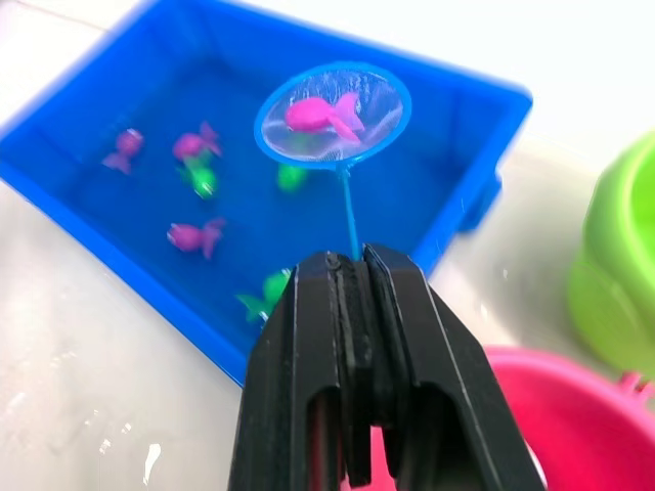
(1) I'd like the distance from the camera to the pink fish at <322, 115>. Report lengths in cm.
Solution: about 19.5 centimetres
(2) I'd like the distance from the camera to the surface at <439, 84>. Report lengths in cm.
Solution: about 21.4 centimetres
(3) I'd like the distance from the camera to the surface at <193, 242>. Report lengths in cm.
Solution: about 25.4 centimetres
(4) I'd like the distance from the camera to the surface at <227, 56>. Report lengths in cm.
Solution: about 32.8 centimetres
